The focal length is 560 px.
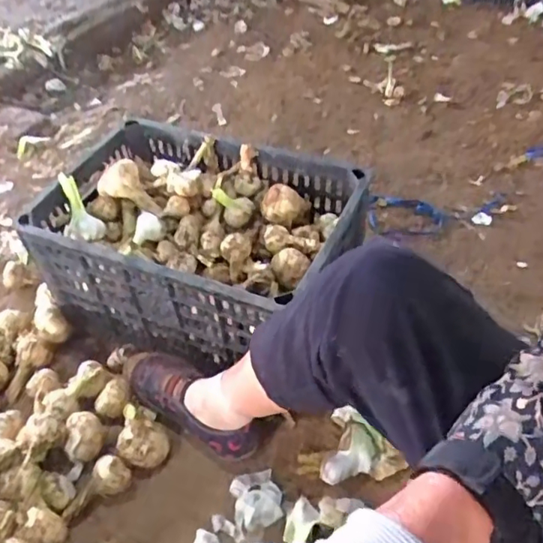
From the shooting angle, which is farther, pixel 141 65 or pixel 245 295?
pixel 141 65

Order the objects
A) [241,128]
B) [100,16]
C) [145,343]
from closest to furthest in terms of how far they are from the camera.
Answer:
[145,343] < [241,128] < [100,16]

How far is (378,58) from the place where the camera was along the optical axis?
1467 mm

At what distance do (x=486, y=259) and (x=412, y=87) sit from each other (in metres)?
0.59

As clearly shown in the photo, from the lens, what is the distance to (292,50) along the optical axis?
4.898ft

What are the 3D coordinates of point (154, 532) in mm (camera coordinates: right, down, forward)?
(-151, 335, 716)

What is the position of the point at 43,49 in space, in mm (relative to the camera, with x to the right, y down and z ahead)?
(-573, -558, 1404)

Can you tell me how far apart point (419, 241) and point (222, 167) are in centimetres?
39.4

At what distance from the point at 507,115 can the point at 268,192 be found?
80.8cm

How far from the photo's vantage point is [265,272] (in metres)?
0.75

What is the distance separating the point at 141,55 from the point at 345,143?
2.253 feet

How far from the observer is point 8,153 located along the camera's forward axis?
4.083 ft

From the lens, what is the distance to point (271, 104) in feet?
4.55

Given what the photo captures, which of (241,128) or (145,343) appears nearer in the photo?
(145,343)

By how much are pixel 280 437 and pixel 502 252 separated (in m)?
0.54

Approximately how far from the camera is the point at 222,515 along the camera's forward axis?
69.2 centimetres

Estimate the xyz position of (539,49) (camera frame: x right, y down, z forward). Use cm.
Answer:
(81.5, -67.6, 169.6)

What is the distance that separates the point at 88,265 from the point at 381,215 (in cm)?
55.7

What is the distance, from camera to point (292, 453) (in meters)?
0.76

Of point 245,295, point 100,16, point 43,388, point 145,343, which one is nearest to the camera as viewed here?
point 245,295

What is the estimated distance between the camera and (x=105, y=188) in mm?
836

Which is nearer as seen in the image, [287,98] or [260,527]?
[260,527]

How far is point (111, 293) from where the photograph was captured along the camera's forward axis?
2.629 ft
